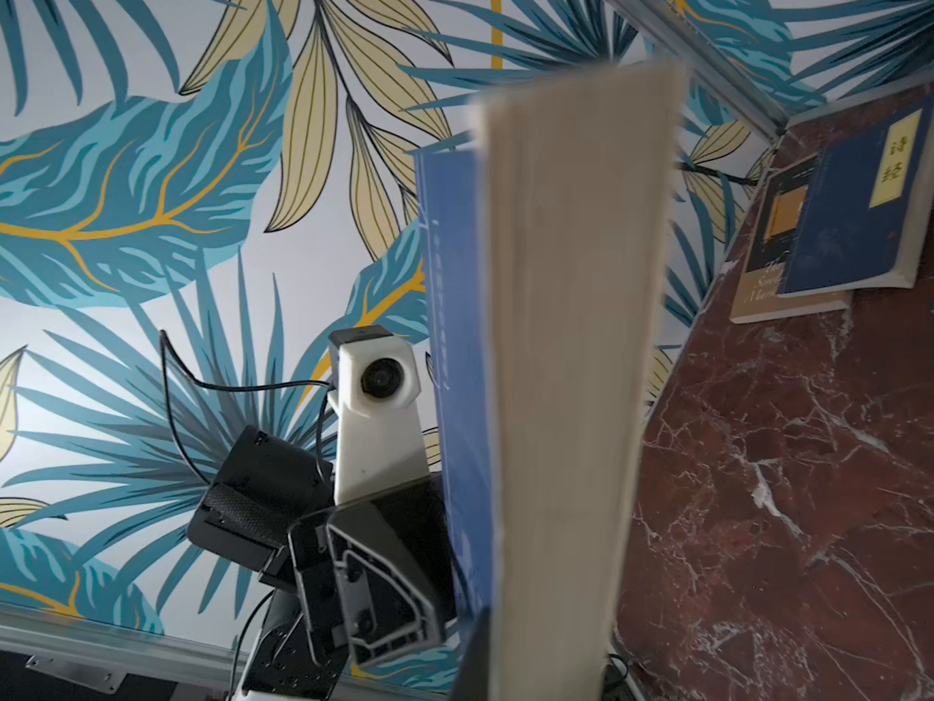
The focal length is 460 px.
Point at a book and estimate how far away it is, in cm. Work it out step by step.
Location: (858, 243)
Edges: (811, 182), (929, 211)
Size in the image = √((929 - 811)² + (211 - 182)²) = 122 px
Physical size ≈ 13.5 cm
Depth = focal length × physical size / size in the image = 460 × 13.5 / 122 = 50.9 cm
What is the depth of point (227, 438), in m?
0.596
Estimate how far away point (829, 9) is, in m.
0.522
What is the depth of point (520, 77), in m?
0.609
